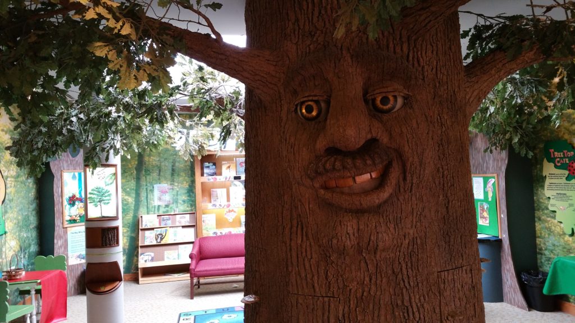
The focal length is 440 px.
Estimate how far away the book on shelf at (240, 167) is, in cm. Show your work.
Endpoints: (239, 157), (240, 175)
Actual size ≈ 31.5 cm
Apparent size = √((240 − 239)² + (175 − 157)²) = 18 px
Depth = focal length × actual size ÷ apparent size = 440 × 31.5 ÷ 18 = 770.0 cm
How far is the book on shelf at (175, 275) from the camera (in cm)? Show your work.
Endpoints: (165, 275), (186, 274)
Actual size ≈ 37.5 cm
Apparent size = √((186 − 165)² + (275 − 274)²) = 21 px
Depth = focal length × actual size ÷ apparent size = 440 × 37.5 ÷ 21 = 785.7 cm
